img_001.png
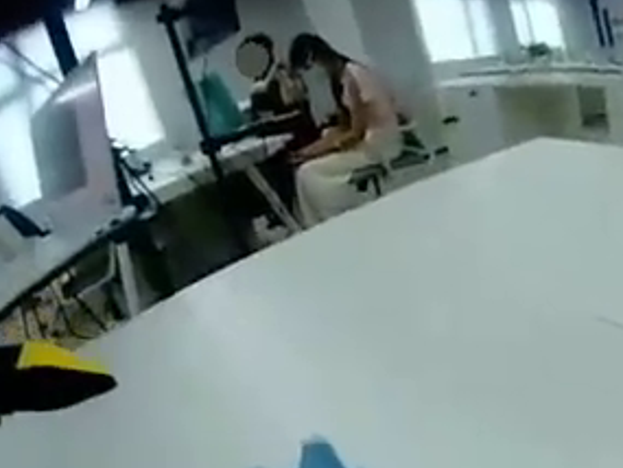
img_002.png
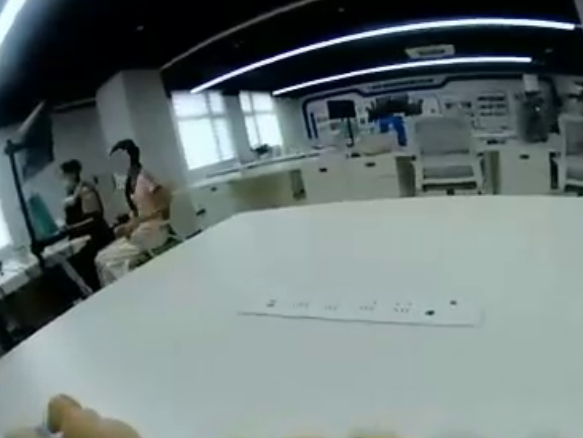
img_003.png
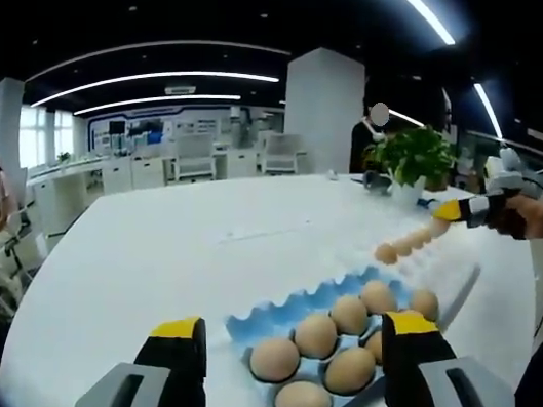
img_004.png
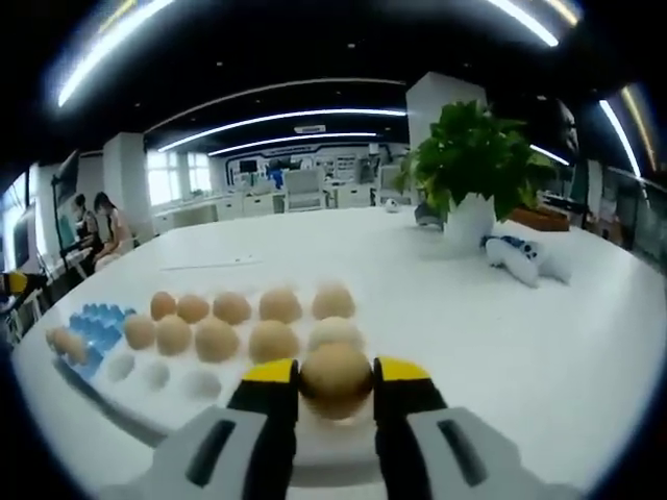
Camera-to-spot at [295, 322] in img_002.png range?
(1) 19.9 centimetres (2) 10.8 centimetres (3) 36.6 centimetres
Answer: (3)
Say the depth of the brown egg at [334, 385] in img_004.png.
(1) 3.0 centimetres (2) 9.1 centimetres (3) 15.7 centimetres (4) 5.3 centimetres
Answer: (2)
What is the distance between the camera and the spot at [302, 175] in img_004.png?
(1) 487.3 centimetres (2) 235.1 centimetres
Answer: (2)
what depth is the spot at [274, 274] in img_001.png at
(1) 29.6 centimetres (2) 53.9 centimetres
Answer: (2)
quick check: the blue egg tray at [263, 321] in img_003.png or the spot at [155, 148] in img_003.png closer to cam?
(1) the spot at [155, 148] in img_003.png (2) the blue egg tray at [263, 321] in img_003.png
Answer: (2)
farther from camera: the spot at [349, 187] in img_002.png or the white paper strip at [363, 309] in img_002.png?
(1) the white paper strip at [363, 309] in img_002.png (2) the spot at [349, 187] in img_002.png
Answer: (2)
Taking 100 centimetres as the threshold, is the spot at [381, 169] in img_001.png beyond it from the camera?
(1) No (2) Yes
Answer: (2)
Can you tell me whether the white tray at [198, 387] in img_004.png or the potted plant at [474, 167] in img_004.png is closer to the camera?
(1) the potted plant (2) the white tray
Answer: (2)
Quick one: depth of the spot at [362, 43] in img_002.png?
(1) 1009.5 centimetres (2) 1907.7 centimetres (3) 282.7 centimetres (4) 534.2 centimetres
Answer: (4)
